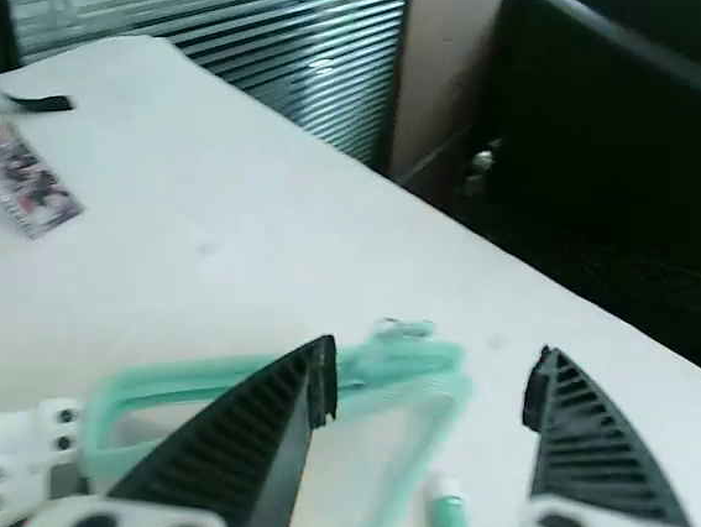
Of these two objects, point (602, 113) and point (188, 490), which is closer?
point (188, 490)

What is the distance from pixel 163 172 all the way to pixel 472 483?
1.227 feet

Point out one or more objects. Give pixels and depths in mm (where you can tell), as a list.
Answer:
- window blinds [241, 22]
- printed card [26, 183]: 462 mm

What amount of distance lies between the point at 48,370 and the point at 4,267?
0.336 feet

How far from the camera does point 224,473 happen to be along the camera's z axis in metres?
0.088

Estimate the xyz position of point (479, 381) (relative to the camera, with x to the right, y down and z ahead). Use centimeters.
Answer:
(9.6, 8.8, 41.5)

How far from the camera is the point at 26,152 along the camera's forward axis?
18.69 inches

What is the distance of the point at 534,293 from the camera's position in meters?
0.478

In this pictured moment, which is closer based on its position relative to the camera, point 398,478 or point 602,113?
point 398,478

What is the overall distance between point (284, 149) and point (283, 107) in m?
0.528

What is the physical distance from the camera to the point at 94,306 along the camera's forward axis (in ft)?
1.349

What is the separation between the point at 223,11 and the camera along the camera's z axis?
857 mm

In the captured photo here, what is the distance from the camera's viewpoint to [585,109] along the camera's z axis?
585mm

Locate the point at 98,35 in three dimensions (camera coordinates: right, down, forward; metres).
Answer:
(-0.325, -0.295, 0.730)

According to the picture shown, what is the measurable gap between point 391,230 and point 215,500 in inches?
16.92

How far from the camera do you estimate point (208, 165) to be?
1.758ft

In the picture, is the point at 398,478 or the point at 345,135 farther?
the point at 345,135

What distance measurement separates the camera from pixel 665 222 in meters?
0.607
